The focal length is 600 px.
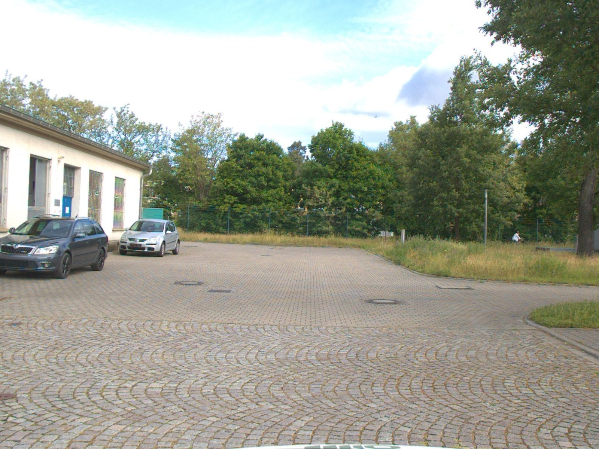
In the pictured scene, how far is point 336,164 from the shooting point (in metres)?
59.7

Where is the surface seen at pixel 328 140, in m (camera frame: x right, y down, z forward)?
(2.88, -7.82, 59.24)

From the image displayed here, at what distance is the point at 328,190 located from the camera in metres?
57.8

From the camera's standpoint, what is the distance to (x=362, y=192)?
57.7 m

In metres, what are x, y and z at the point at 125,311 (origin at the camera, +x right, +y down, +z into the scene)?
(-2.88, 1.38, 10.13)

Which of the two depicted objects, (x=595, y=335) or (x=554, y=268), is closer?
(x=595, y=335)

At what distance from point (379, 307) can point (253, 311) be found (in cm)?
255

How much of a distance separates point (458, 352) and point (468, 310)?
422 cm

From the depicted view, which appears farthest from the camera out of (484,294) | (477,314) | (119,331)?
(484,294)

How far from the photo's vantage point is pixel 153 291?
14.0 meters

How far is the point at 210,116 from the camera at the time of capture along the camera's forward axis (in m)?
59.7

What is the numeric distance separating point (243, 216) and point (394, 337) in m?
49.5

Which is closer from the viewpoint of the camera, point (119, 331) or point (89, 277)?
point (119, 331)

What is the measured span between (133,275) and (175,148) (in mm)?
44155

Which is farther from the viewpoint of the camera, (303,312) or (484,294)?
(484,294)

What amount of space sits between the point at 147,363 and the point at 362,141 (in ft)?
183

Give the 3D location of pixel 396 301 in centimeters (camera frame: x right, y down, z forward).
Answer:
(203, 154, 1257)

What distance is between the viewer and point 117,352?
276 inches

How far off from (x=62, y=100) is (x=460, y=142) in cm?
3995

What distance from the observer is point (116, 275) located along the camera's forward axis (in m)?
16.9

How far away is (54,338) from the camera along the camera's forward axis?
25.2 feet

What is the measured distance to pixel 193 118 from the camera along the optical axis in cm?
6014

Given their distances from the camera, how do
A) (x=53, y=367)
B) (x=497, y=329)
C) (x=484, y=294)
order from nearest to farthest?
(x=53, y=367) < (x=497, y=329) < (x=484, y=294)
